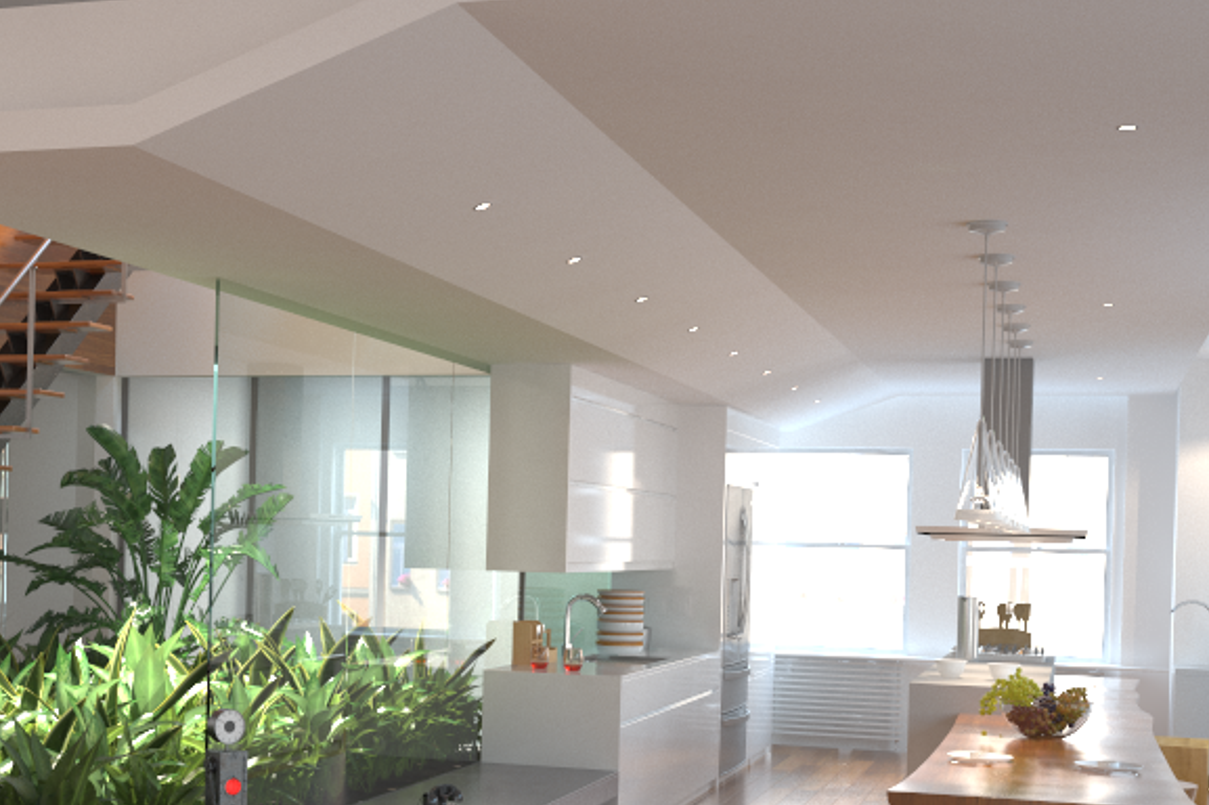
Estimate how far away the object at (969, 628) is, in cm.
1021.7
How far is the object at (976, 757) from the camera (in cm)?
649.6
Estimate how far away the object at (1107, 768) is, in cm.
631.5
